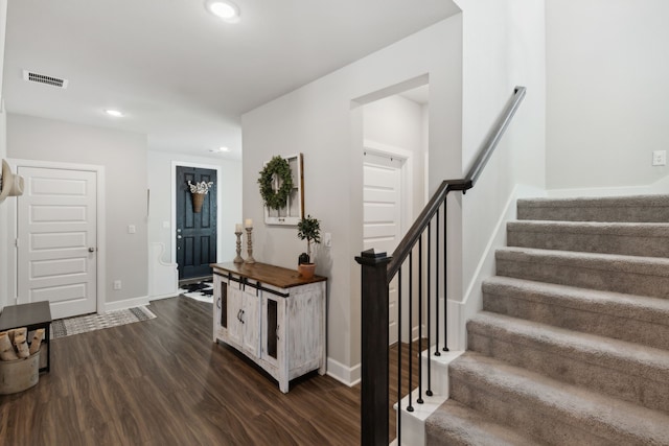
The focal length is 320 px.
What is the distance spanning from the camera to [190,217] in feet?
21.9

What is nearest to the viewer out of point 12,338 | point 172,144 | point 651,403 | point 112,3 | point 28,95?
point 651,403

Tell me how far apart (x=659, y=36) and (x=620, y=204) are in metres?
1.92

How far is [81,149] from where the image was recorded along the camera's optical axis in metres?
4.42

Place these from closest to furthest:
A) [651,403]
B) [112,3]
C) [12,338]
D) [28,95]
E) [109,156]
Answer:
1. [651,403]
2. [112,3]
3. [12,338]
4. [28,95]
5. [109,156]

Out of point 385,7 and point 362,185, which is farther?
point 362,185

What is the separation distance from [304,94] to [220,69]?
0.78m

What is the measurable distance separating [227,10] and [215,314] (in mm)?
2836

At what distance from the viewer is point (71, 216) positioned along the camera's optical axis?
436 centimetres

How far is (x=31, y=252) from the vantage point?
409 centimetres

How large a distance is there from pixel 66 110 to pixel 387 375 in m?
4.67

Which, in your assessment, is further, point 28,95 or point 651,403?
point 28,95

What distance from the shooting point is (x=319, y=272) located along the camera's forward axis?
297cm

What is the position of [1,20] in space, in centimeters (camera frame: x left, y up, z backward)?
(132, 81, -128)

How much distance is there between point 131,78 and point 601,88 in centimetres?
452

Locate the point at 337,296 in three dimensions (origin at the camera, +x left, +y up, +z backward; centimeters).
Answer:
(-2, -64, -279)

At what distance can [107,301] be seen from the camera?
4.62 meters

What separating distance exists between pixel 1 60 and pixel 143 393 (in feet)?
7.71

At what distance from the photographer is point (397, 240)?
144 inches

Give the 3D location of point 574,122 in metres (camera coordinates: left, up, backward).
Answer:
(-2.47, 1.03, -3.32)

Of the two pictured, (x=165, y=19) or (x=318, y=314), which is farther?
(x=318, y=314)

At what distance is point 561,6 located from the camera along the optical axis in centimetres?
340

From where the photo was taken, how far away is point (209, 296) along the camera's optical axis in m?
5.51
